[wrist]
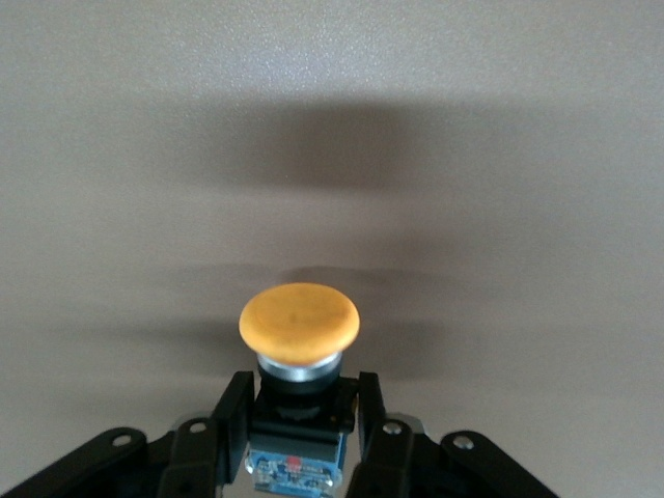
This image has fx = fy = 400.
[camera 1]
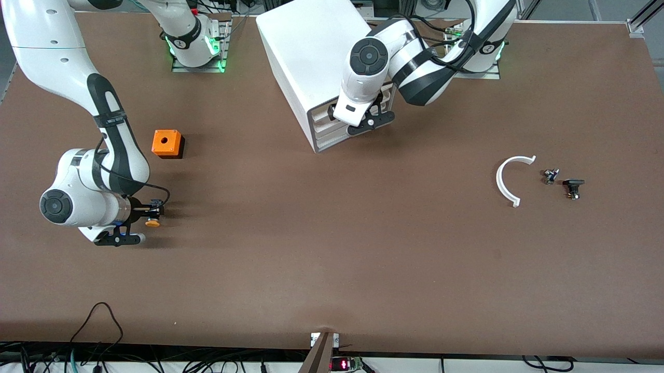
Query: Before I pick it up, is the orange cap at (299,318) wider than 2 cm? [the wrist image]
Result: yes
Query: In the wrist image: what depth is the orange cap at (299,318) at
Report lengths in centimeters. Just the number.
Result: 12.8
